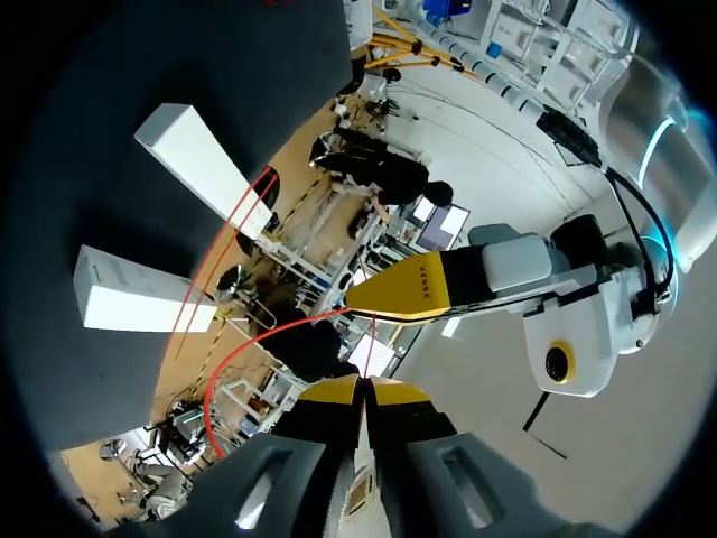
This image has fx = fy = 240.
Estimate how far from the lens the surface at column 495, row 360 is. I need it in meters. about 2.360 meters
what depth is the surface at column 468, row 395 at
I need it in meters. about 2.405 meters
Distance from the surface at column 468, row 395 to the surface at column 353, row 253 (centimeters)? about 219.3 centimeters
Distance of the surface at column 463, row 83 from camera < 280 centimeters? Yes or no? yes
